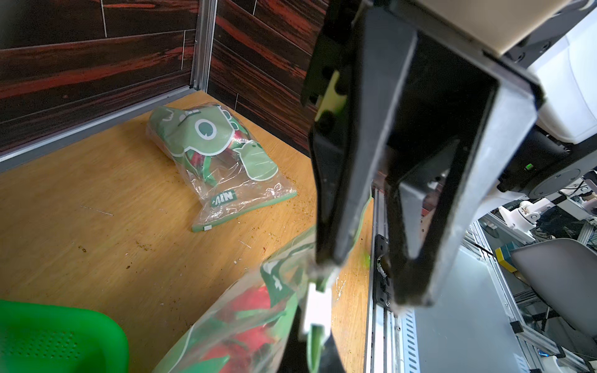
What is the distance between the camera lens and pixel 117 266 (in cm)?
33.0

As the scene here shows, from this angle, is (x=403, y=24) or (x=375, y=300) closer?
(x=403, y=24)

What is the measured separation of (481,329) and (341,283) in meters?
0.45

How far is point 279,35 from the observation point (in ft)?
1.96

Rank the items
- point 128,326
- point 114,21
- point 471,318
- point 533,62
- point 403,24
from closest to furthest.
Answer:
point 403,24 < point 533,62 < point 128,326 < point 114,21 < point 471,318

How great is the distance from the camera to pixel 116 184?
1.329 ft

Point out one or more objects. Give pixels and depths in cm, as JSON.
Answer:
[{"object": "white slider", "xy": [317, 310], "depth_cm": 8.1}]

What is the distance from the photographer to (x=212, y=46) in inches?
26.15

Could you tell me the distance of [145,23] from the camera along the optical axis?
18.61 inches

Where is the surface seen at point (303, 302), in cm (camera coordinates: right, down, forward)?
(-0.1, 4.4, 8.6)

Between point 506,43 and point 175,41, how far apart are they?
734 mm

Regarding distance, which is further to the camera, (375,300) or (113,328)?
(375,300)

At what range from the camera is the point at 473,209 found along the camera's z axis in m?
0.07

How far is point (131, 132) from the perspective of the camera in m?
0.49

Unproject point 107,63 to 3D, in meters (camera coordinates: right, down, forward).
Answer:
(-0.421, -0.249, 0.443)

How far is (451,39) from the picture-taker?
0.248 ft

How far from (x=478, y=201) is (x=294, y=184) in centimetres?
56.9

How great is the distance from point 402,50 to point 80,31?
1.888ft
